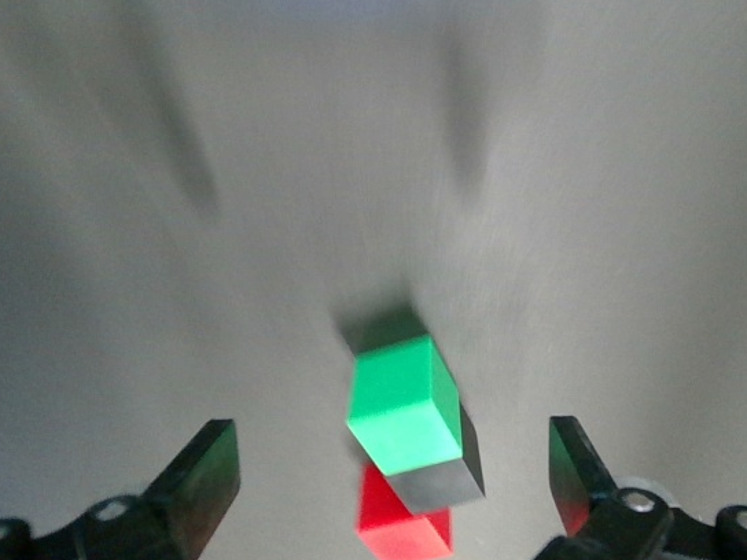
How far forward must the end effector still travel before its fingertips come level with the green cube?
Looks like 1.1 in.

